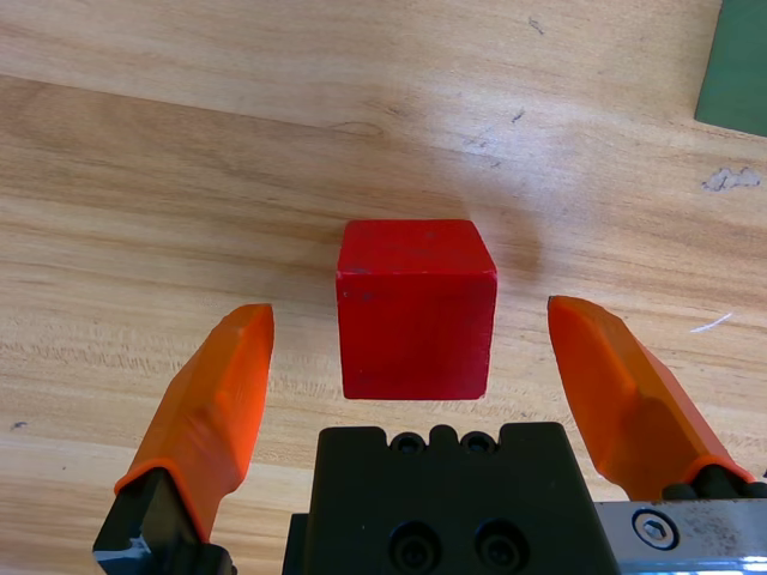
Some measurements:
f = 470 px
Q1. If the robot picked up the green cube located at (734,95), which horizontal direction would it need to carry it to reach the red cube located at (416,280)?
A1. Left.

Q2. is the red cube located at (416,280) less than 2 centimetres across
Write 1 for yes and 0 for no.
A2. 0

